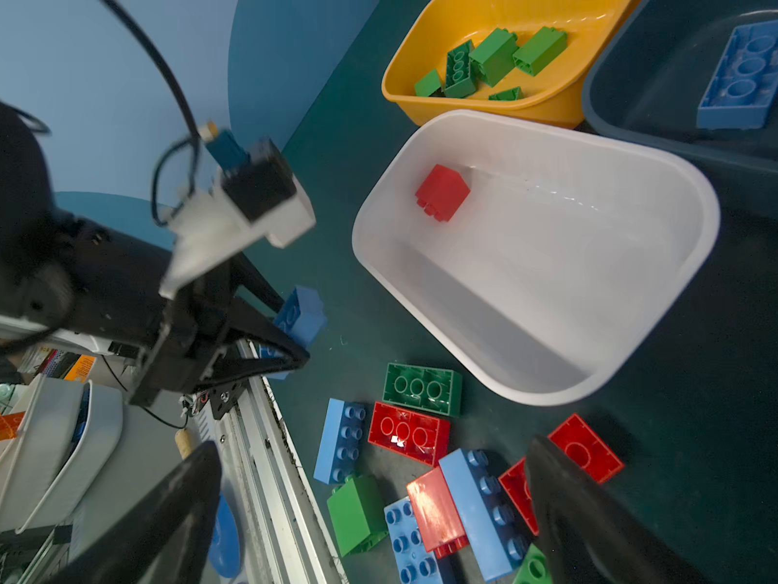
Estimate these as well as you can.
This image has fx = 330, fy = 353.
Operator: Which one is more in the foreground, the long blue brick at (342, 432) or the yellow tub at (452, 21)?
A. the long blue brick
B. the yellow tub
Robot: A
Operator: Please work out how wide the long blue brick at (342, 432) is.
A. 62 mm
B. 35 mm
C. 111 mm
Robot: B
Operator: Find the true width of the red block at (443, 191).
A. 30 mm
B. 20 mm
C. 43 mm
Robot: C
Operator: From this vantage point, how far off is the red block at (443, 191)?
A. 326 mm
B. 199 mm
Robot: A
